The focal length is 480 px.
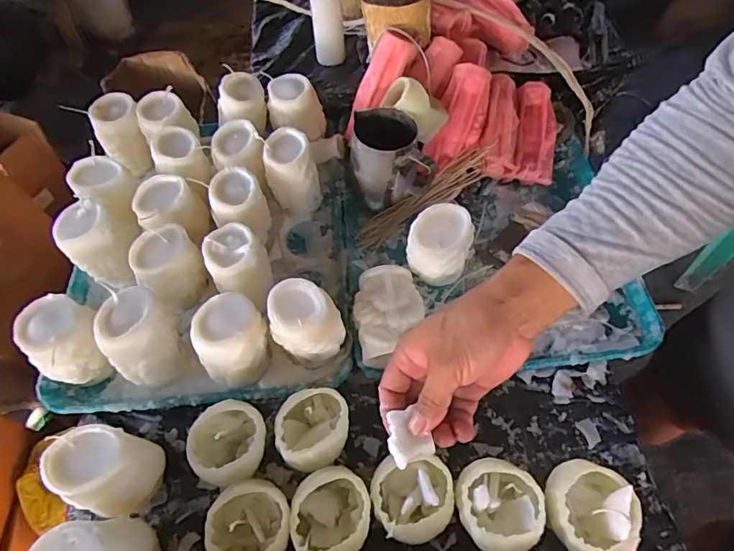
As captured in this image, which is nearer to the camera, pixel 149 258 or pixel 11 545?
pixel 149 258

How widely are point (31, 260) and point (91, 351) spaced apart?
670 millimetres

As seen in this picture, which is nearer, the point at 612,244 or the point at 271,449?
the point at 612,244

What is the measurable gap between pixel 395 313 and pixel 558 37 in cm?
55.7

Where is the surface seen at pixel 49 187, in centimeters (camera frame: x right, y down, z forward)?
(-91.6, -25.4, 139.3)

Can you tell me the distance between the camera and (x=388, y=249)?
24.72 inches

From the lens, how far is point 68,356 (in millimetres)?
479

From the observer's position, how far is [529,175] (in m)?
0.645

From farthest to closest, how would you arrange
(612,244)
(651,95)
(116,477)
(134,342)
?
1. (651,95)
2. (134,342)
3. (116,477)
4. (612,244)

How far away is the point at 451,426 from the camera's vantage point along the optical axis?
380 millimetres

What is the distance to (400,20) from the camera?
0.635m

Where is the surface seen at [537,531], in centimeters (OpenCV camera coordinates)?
(14.1, 21.2, 40.0)

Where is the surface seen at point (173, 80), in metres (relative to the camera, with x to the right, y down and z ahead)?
(-0.461, -0.464, 1.151)

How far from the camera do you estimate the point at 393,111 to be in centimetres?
61.1

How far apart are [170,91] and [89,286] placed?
0.276 m

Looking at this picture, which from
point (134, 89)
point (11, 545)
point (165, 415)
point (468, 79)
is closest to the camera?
point (165, 415)

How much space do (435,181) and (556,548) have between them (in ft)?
1.432

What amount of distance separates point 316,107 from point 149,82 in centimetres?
69.7

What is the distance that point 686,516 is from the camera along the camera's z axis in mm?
1030

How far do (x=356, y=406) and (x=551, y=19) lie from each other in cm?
65.9

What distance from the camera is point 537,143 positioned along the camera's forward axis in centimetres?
66.2

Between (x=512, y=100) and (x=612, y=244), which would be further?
(x=512, y=100)

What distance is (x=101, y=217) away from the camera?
0.540 m
